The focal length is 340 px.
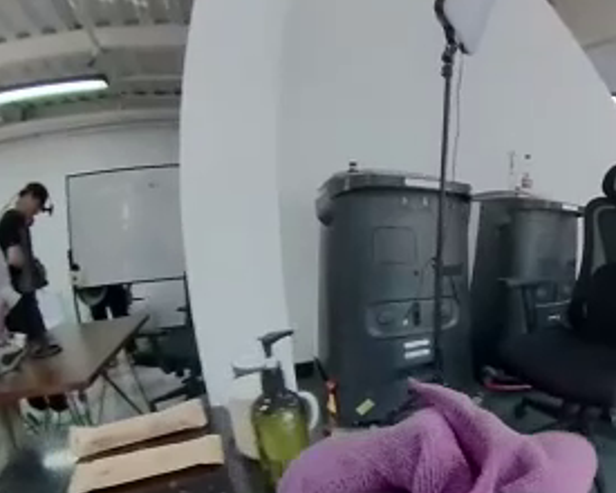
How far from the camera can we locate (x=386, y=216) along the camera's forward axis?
114.6cm

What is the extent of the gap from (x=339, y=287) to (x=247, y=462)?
850 mm

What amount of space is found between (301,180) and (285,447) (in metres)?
1.272

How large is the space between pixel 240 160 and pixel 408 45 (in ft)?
4.103

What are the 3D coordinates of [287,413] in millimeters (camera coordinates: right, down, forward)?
(-28, 163, 324)

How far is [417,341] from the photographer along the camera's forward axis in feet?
3.794

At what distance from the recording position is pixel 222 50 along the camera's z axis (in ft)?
2.911

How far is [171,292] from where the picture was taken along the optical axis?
2937mm

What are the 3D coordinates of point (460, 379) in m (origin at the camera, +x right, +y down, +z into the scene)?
(0.600, 0.543, 1.210)

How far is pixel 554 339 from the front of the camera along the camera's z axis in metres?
0.966

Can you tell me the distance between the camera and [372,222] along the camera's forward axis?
115.1cm

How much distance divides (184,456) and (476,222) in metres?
1.663

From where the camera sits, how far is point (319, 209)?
4.165ft

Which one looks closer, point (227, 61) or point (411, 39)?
point (227, 61)

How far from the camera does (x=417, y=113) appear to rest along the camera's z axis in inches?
62.99

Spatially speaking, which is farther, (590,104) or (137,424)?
(590,104)

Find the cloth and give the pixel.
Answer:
[440, 489]

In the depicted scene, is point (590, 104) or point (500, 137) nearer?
point (500, 137)
